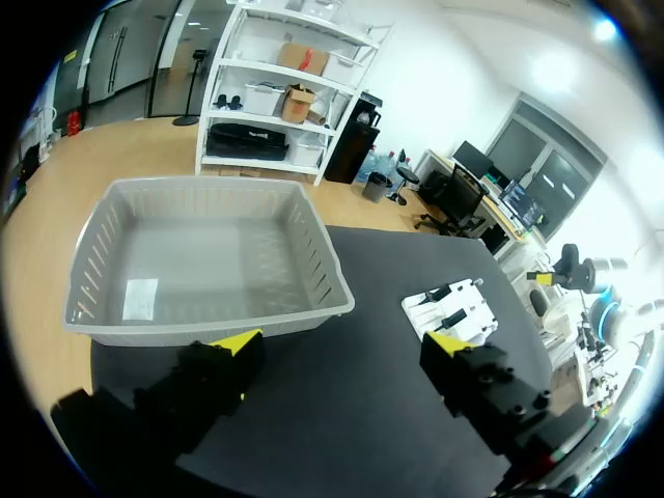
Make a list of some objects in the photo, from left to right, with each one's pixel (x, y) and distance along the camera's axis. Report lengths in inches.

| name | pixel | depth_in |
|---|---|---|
| white metal shelf | [217, 113] | 45.5 |
| black bag | [229, 140] | 56.9 |
| white plastic bin | [261, 99] | 48.0 |
| white metal shelf | [284, 165] | 70.1 |
| cardboard box | [298, 100] | 49.9 |
| white plastic bin | [306, 148] | 68.8 |
| white plastic bin | [340, 68] | 46.8 |
| black computer tower | [356, 139] | 75.6 |
| plastic water bottle | [370, 162] | 92.0 |
| black trash can | [378, 185] | 84.1 |
| black office chair | [463, 193] | 71.8 |
| computer monitor | [467, 155] | 96.6 |
| computer monitor | [527, 211] | 71.1 |

